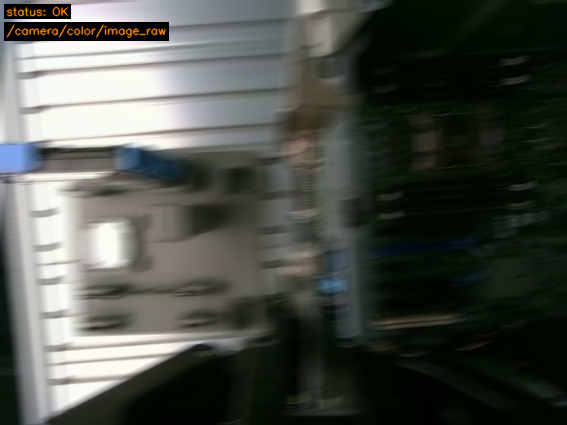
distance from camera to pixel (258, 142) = 40.4 centimeters
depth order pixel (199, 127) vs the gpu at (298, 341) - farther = pixel (199, 127)
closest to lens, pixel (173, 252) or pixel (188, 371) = pixel (188, 371)
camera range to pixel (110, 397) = 7.8 centimeters
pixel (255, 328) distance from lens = 36.7 centimeters
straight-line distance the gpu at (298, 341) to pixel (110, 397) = 7.3 centimeters
